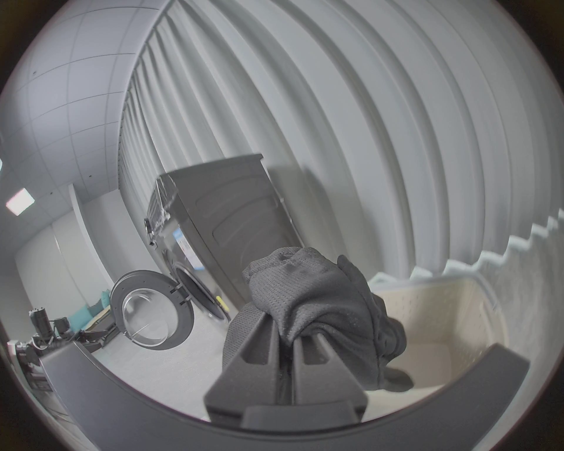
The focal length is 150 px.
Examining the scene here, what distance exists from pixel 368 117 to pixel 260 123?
0.48 m

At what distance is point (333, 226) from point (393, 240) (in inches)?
11.51

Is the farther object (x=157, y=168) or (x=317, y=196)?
(x=157, y=168)

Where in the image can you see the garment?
[317,299]

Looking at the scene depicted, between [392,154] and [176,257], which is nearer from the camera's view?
[176,257]

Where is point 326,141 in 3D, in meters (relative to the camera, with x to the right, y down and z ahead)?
(0.186, -0.356, 0.588)

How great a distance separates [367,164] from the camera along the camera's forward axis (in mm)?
544

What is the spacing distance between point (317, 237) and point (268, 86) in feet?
2.56

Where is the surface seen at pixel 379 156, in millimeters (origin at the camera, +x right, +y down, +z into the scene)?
(364, -257, 483)

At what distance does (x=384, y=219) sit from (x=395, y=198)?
0.11 meters

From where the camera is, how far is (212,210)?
0.37 meters

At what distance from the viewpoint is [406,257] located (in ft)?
1.96

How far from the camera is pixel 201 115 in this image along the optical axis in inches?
31.62

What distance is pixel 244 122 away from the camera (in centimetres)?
64.0

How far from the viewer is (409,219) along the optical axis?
556mm

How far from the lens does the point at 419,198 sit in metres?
0.49

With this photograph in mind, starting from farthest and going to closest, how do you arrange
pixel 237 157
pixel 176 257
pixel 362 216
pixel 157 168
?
pixel 157 168 → pixel 362 216 → pixel 237 157 → pixel 176 257

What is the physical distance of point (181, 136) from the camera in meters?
0.91
